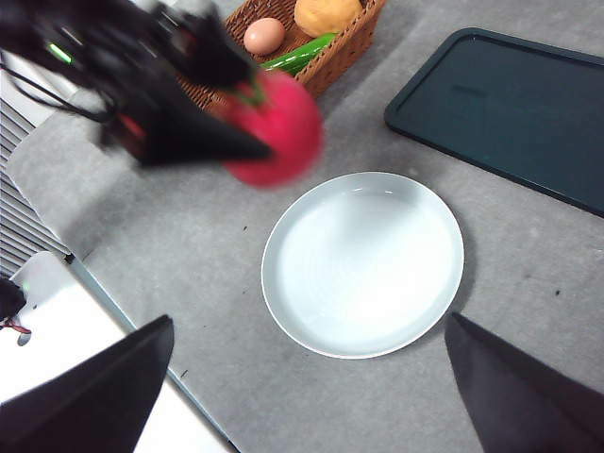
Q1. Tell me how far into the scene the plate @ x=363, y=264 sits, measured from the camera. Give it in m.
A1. 0.395

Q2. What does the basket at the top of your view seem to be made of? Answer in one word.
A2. Wicker

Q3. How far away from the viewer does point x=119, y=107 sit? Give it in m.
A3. 0.231

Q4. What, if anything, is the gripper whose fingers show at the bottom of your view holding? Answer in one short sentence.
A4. It is not holding anything.

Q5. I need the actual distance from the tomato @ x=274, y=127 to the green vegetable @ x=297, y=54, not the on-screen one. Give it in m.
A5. 0.308

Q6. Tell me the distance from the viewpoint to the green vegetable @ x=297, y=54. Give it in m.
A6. 0.526

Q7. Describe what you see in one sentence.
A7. A blurry black robot arm holds a round red tomato-like item near a white plate on a grey surface, with a dark tray to the right and a basket of food at the top.

